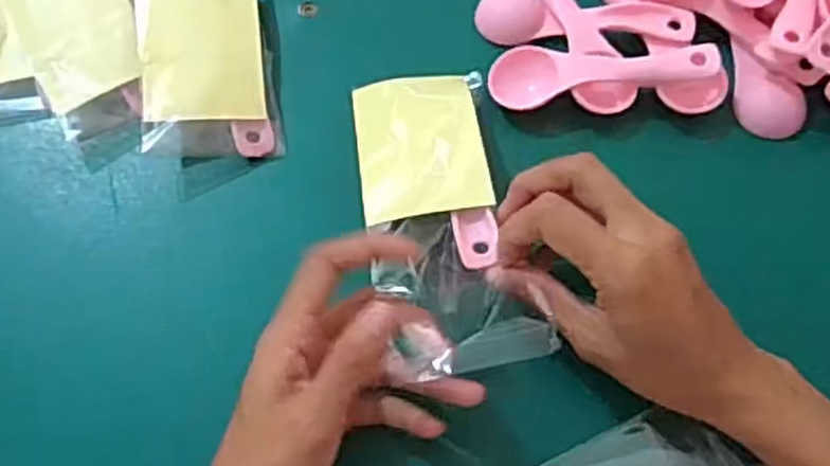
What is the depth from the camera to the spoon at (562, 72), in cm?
41.4
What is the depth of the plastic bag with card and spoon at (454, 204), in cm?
37.1
